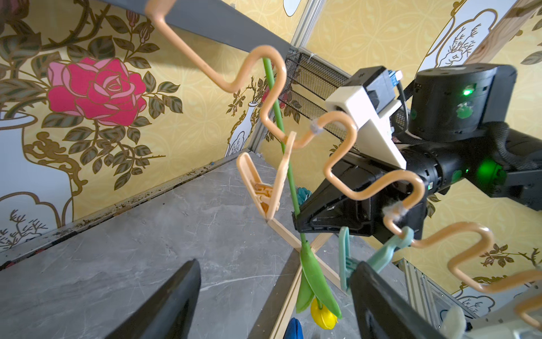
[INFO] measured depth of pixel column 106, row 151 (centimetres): 34.1
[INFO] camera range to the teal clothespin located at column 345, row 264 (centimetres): 12.8
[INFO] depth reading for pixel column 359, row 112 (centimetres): 12.1
